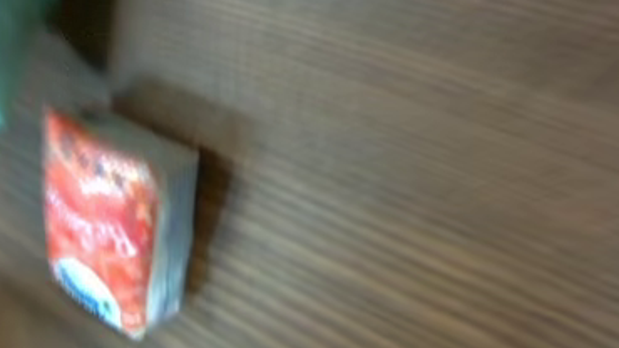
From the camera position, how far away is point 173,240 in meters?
0.19

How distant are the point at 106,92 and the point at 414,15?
0.392ft

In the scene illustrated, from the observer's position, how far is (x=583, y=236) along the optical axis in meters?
0.14

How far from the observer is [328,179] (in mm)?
166

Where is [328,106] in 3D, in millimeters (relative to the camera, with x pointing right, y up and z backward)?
(5, 19, -158)

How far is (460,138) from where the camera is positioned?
14.4 centimetres

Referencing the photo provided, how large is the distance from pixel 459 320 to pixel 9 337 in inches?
10.61

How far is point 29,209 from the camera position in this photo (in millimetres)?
250

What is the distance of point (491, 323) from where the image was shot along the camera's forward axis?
6.18 inches

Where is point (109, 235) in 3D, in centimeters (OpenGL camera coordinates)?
(-6.7, -2.1, -17.7)

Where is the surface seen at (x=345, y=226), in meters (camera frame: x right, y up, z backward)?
(0.011, -0.016, -0.169)

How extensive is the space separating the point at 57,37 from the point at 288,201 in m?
0.11

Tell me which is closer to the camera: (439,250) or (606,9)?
(606,9)

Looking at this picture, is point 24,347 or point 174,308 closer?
point 174,308

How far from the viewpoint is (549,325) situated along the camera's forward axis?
0.490 feet

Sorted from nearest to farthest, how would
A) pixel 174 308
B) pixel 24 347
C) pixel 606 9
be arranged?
pixel 606 9, pixel 174 308, pixel 24 347

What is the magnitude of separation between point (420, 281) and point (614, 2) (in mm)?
86

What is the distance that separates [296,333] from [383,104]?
90 mm

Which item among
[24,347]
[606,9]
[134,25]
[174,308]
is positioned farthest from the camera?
[24,347]

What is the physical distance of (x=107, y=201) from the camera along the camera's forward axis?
171 millimetres

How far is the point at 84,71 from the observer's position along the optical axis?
0.660 feet

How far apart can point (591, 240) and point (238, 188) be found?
10.4 centimetres

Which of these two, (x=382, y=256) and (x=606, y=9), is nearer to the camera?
(x=606, y=9)
